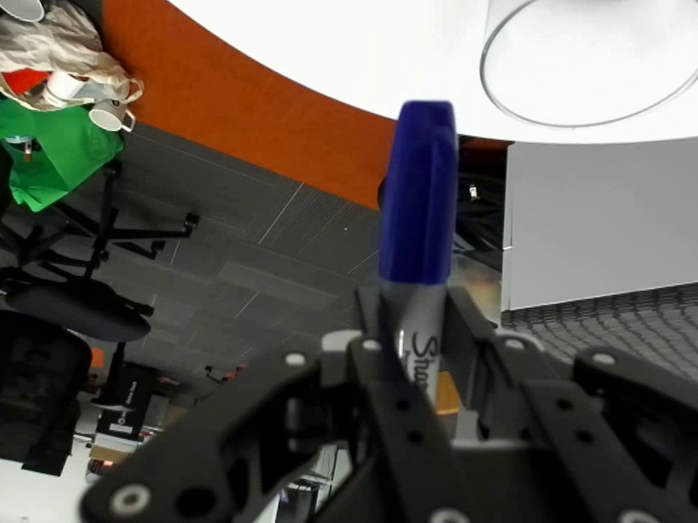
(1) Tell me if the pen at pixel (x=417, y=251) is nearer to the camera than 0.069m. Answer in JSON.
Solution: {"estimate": false}
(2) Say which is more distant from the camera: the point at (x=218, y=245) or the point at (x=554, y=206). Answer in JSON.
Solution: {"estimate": "point at (x=218, y=245)"}
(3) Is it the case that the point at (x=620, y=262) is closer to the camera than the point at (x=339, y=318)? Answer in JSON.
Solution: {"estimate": true}
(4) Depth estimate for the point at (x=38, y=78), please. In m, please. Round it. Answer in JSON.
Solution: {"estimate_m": 1.4}
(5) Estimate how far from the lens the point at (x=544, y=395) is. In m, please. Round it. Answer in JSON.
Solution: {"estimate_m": 0.1}
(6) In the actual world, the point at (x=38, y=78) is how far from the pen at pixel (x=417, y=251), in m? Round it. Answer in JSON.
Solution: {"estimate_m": 1.6}
